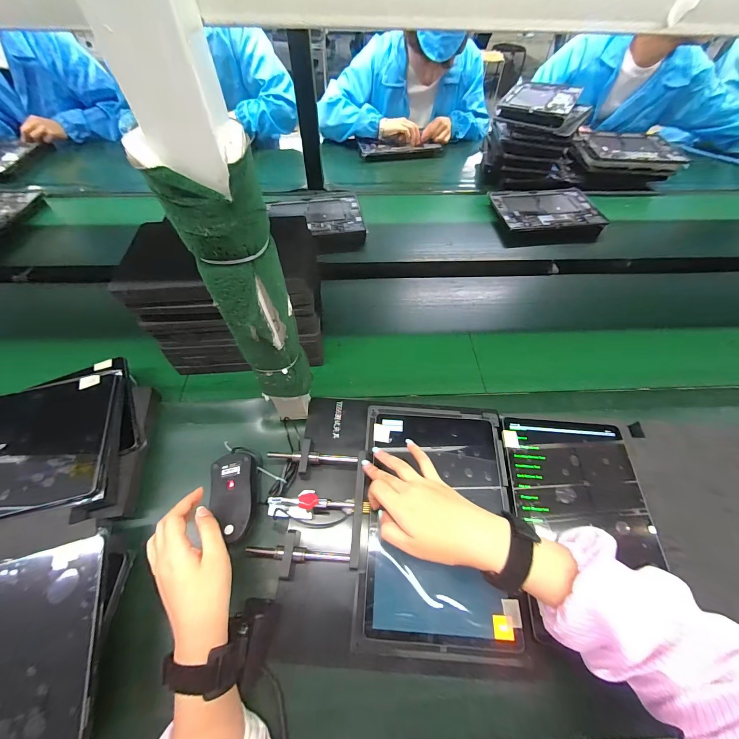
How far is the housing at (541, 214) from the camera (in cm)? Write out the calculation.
Opposite edges: (493, 224), (606, 217)
Real size ≈ 29.0 cm
Apparent size = √((606 - 493)² + (224 - 217)²) = 113 px
Focal length ≈ 320 px
Depth = focal length · real size / apparent size = 320 · 29.0 / 113 = 82.1 cm
